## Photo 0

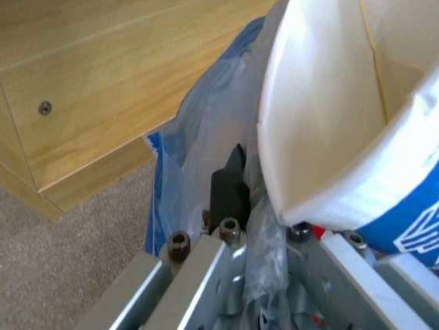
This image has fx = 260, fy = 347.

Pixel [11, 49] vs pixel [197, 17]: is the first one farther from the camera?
No.
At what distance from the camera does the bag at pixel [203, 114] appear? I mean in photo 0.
159 mm.
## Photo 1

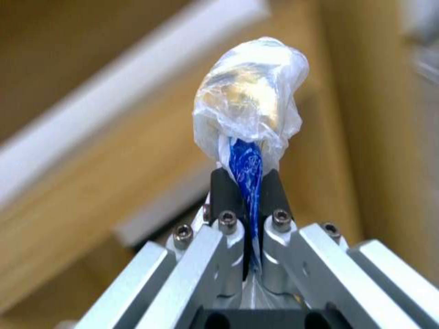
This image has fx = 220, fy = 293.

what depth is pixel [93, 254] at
335 mm.
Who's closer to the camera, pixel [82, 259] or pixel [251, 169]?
Pixel [251, 169].
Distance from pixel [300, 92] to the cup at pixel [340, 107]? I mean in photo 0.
21 mm.
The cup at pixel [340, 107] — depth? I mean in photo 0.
121 mm.
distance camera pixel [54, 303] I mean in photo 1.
354 mm.
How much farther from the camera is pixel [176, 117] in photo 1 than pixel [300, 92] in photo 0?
183 mm.
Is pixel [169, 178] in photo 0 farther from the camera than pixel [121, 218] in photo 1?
No.
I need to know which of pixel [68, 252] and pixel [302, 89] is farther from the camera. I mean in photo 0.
Pixel [68, 252].
